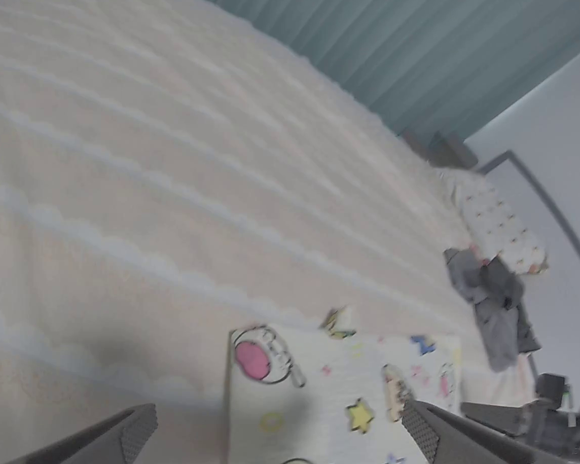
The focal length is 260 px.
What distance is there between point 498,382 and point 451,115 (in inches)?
66.02

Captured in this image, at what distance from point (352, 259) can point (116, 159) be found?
27.0 cm

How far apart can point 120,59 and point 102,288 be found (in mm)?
327

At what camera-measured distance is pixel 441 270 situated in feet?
1.738

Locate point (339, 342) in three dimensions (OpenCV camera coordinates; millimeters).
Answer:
(37, 79, 179)

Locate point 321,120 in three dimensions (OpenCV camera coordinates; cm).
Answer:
(7.0, -25.0, 57.7)

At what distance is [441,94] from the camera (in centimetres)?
142.9

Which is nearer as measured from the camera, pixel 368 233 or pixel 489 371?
pixel 368 233

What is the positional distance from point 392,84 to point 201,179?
4.940ft

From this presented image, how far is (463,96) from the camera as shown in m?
1.436

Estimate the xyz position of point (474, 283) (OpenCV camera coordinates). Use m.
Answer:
(0.459, 0.110, 0.566)

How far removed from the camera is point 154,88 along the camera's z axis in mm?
286

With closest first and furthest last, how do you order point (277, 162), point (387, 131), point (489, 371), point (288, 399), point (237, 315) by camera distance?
point (288, 399) → point (237, 315) → point (277, 162) → point (489, 371) → point (387, 131)

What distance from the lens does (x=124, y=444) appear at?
58 mm

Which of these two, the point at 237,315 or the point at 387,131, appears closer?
the point at 237,315

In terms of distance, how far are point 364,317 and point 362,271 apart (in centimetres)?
6.4

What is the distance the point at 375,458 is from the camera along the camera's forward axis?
4.81 inches

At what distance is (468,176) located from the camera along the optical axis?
4.126 ft

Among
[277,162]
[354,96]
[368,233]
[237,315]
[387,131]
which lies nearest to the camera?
[237,315]

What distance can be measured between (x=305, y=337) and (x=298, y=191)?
206 millimetres

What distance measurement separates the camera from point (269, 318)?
19.7cm

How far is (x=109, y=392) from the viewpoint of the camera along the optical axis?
0.338 feet

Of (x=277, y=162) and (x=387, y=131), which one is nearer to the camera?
(x=277, y=162)
